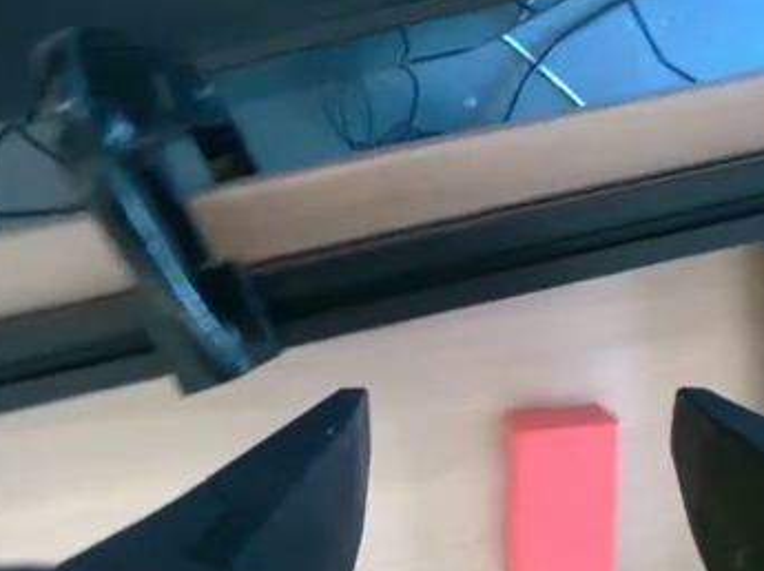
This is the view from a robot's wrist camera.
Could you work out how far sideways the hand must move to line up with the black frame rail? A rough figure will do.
4 mm to the left
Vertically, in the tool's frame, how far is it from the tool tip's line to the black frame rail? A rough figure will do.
10 mm up
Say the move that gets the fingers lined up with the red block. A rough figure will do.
21 mm to the right, 61 mm down
